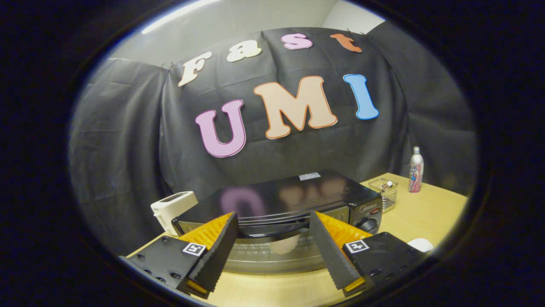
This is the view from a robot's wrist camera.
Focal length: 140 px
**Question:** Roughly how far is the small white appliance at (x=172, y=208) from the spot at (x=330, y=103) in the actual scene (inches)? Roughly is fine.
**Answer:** About 33 in, straight-line.

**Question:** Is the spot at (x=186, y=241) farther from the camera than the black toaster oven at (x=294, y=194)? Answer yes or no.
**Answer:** no

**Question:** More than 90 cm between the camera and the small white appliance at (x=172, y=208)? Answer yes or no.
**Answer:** no

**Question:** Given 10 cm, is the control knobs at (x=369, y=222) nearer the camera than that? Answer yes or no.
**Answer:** no

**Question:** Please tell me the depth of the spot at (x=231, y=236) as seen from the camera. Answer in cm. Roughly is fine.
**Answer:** It's 11 cm away.

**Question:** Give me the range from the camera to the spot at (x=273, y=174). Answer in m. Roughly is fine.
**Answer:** Somewhere near 0.67 m.

